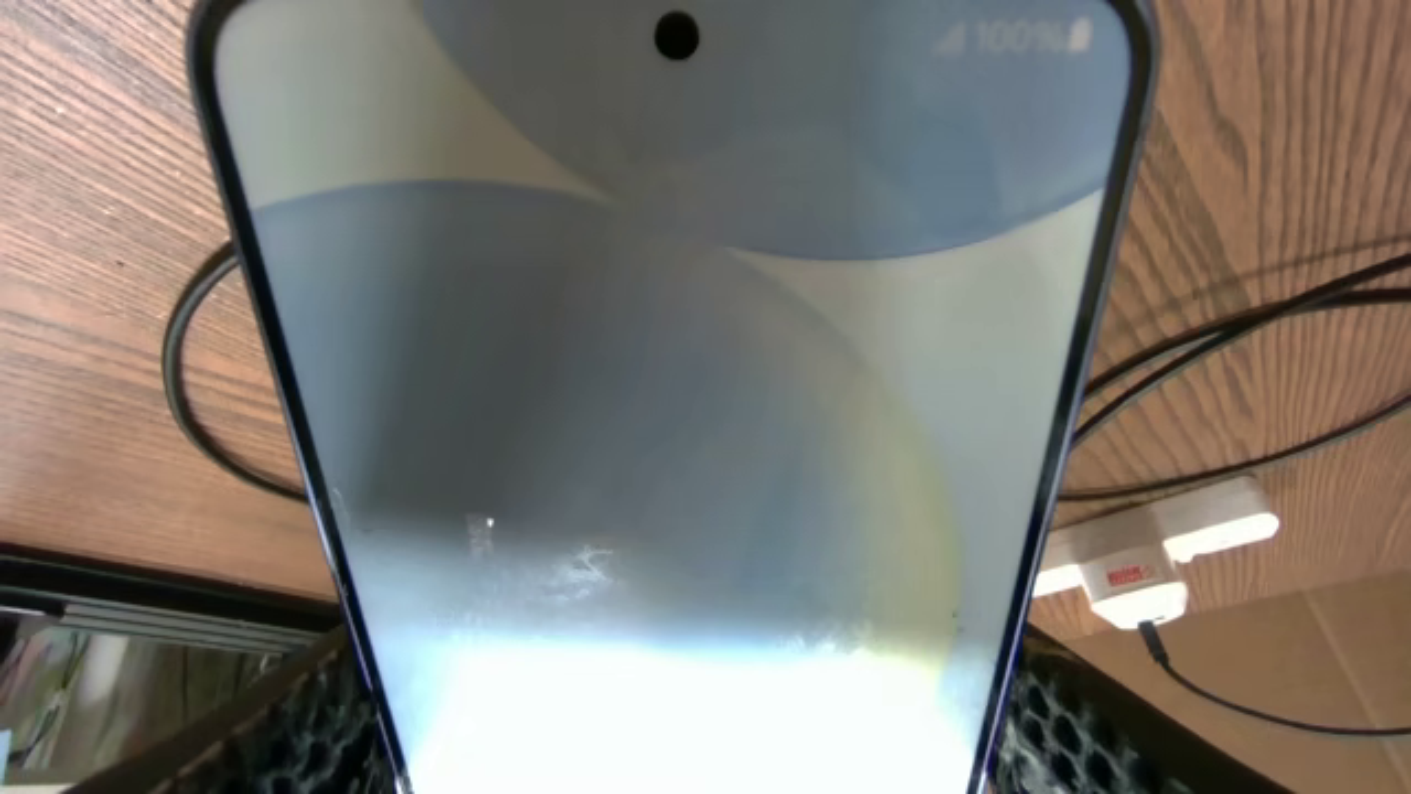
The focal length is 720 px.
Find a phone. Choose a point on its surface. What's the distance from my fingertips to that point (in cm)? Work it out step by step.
Where the fingertips would meet: at (700, 652), depth ≈ 9.5 cm
Phone: at (673, 245), depth ≈ 5.8 cm
Ahead = object depth - fingertip depth = 5.8 - 9.5 = -3.7 cm
Right of the fingertips ≈ -0.2 cm
Down from the fingertips ≈ -4.6 cm
Distance = √(ahead² + right² + down²) = √((-3.7)² + (-0.2)² + (-4.6)²) = 5.9 cm
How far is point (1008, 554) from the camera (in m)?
0.071
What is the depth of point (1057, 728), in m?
0.076
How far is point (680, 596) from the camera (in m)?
0.074
